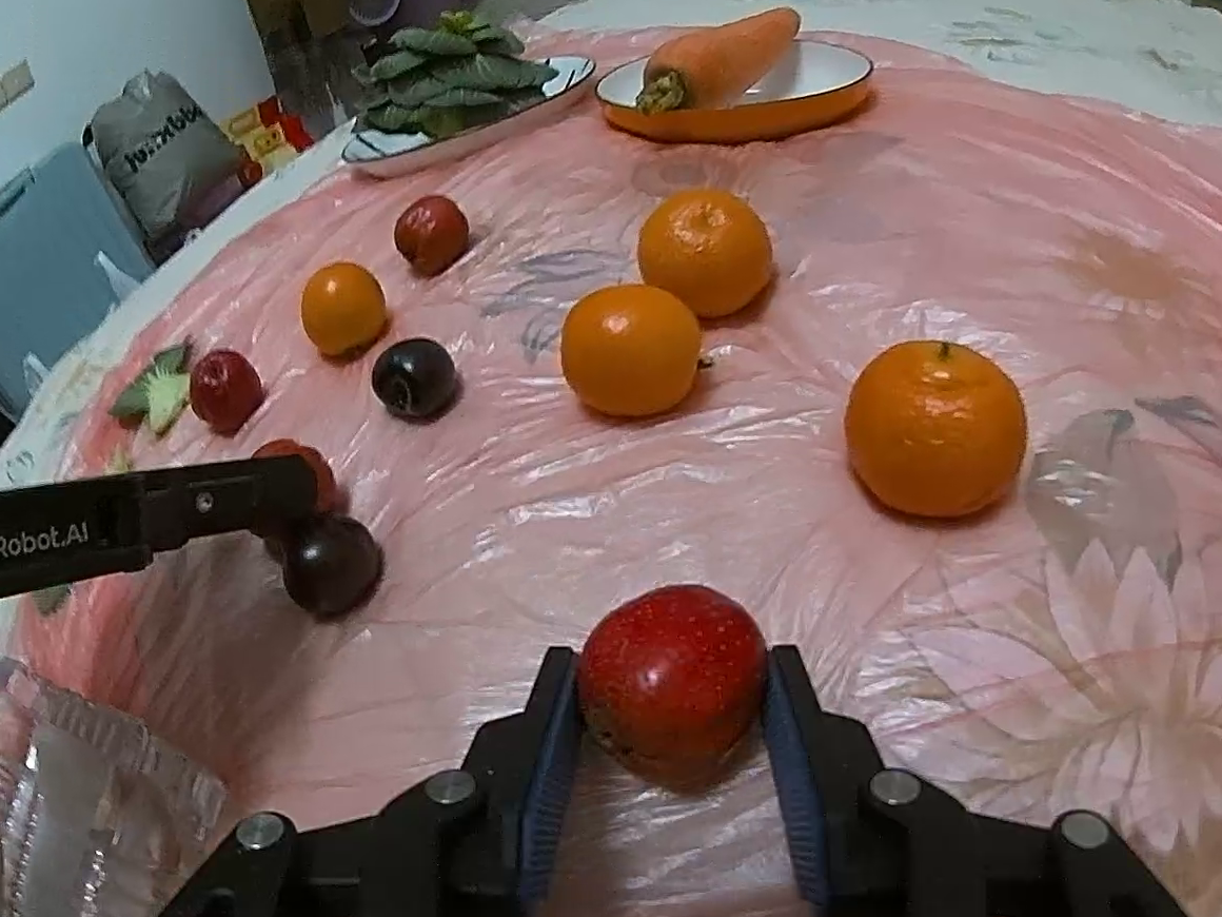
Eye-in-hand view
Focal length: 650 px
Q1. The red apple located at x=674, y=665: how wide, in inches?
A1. 1.2 in.

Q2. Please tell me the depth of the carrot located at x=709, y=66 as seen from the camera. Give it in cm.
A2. 29.0 cm.

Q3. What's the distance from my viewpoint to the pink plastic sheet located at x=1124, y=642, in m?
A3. 0.113 m.

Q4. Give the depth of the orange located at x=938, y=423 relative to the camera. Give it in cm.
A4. 13.2 cm.

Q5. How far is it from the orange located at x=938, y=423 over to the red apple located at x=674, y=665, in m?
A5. 0.078 m.

